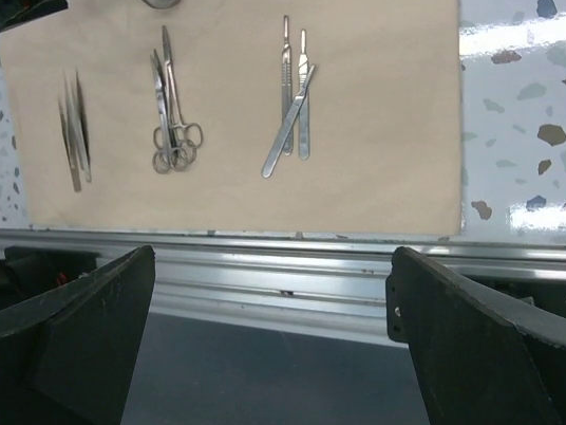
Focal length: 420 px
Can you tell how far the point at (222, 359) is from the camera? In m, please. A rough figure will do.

0.52 metres

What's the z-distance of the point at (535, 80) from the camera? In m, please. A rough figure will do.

0.33 metres

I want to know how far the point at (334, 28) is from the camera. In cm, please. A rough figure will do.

39 centimetres

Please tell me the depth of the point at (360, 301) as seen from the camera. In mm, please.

429 millimetres

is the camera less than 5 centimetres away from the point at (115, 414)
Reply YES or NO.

NO

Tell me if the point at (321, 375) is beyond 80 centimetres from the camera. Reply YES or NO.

NO

